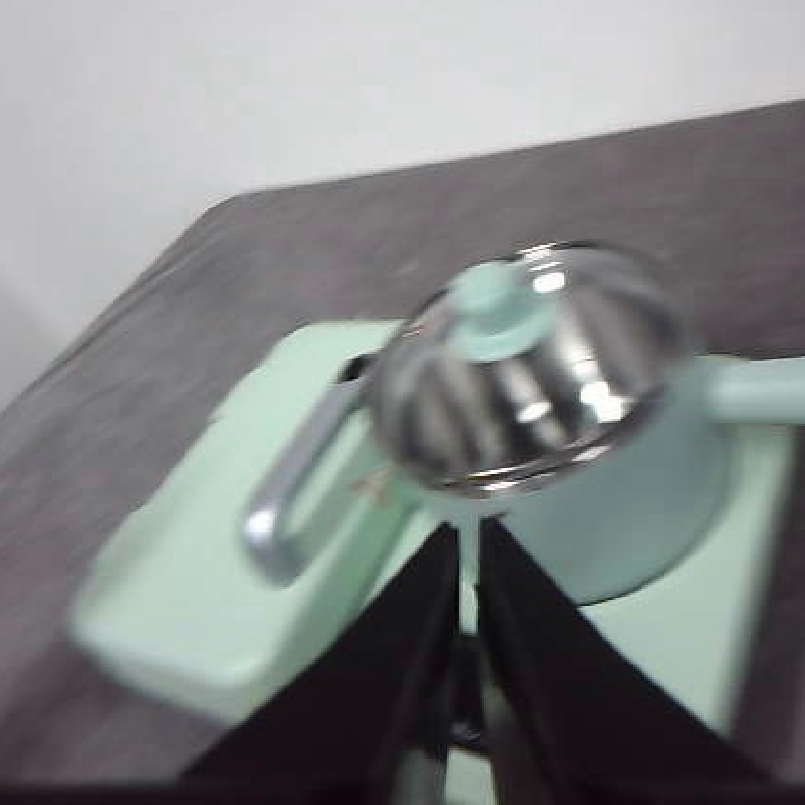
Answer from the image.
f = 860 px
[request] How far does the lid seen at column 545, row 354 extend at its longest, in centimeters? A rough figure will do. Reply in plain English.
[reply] 15cm.
